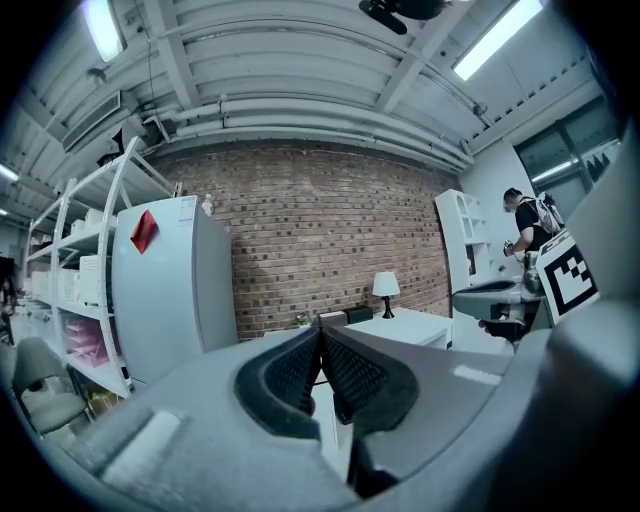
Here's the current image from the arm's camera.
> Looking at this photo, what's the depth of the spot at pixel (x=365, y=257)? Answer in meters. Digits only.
1.32
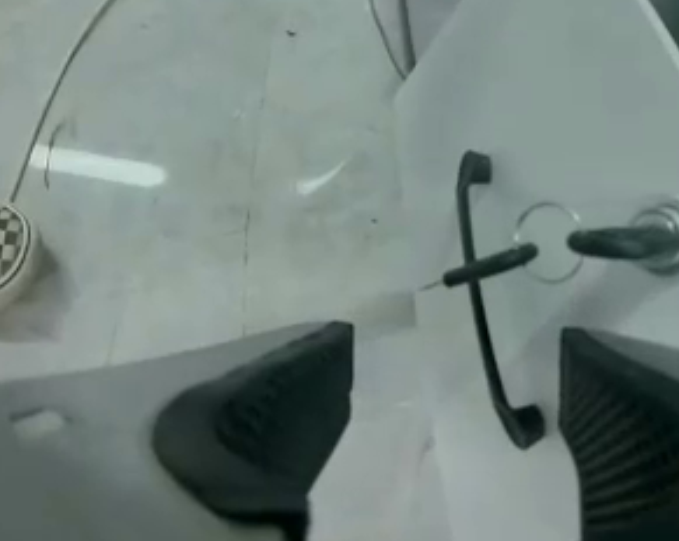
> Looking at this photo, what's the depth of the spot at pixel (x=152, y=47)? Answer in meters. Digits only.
0.42
